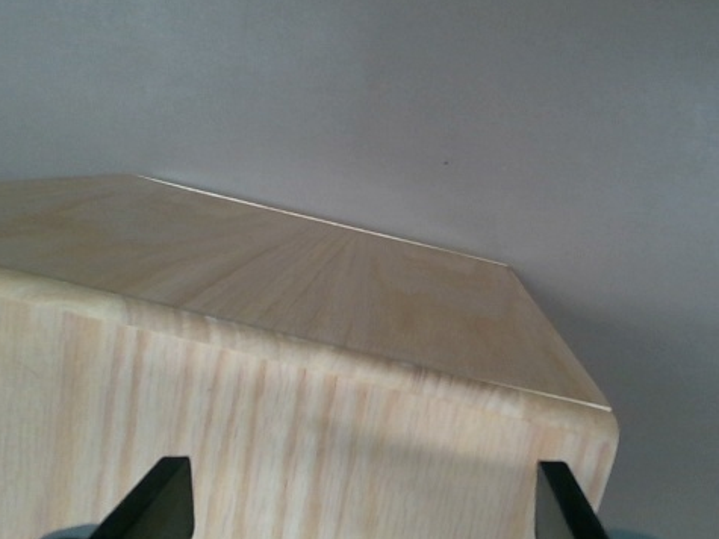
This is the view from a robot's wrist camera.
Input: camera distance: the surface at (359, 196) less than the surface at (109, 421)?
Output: nope
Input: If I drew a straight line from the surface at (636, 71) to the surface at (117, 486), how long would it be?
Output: 16 inches
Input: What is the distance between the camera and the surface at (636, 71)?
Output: 16 inches
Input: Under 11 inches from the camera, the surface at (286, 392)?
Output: yep
